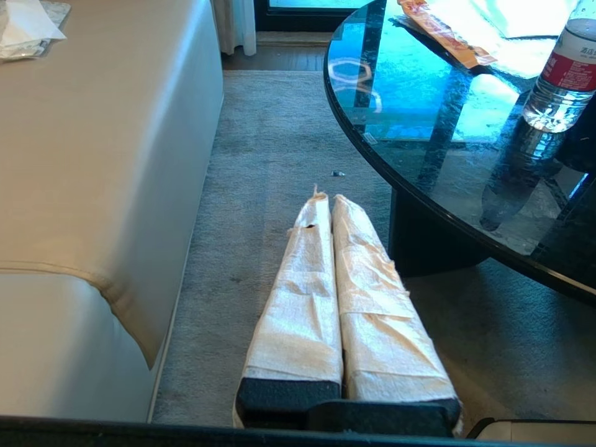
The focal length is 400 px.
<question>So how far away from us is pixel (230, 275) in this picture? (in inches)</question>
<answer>About 35.5 in.</answer>
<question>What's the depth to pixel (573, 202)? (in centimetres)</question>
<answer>45.1 cm from the camera.</answer>
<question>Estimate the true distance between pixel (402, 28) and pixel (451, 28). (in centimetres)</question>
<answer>My estimate is 8.5 cm.</answer>
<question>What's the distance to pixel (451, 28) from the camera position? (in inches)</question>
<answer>It's roughly 28.8 in from the lens.</answer>
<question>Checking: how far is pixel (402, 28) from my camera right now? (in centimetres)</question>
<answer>74.9 cm, roughly.</answer>
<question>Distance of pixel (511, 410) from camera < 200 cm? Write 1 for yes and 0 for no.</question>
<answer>1</answer>
